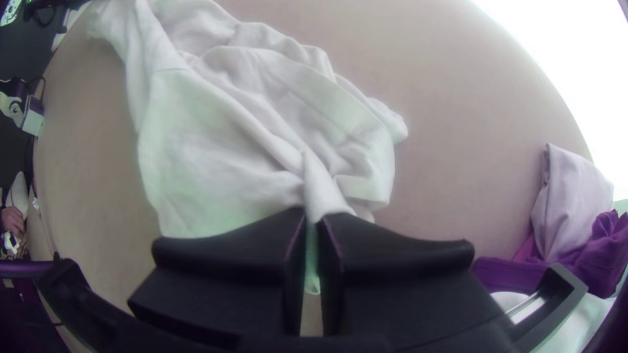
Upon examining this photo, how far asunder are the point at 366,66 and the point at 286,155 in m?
0.114

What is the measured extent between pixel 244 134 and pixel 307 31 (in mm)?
128

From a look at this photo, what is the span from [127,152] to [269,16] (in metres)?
0.203

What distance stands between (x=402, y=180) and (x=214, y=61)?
0.543 feet

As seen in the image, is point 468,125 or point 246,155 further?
point 468,125

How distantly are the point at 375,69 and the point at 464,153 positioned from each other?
106 mm

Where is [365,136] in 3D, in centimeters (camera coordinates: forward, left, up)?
(12.5, -2.9, 0.8)

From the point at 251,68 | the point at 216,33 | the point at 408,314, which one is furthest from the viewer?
the point at 216,33

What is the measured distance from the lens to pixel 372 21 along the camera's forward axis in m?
0.193

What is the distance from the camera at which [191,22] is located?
0.174 meters

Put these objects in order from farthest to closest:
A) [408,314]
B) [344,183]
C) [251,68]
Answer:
[251,68] > [344,183] > [408,314]

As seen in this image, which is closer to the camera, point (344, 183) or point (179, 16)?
point (344, 183)

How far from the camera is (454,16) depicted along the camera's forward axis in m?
0.198

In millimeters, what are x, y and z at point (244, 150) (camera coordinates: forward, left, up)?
(123, 39, 0)

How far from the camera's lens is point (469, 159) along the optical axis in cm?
16.0

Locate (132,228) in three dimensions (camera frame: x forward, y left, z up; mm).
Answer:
(152, 175, -75)

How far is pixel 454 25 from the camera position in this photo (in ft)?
0.635

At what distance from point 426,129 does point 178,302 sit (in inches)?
7.31

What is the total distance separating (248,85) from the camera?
13.9 cm

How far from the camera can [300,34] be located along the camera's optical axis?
0.622ft

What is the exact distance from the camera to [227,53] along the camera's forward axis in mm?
143

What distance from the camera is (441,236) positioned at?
147mm

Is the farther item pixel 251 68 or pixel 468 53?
pixel 468 53
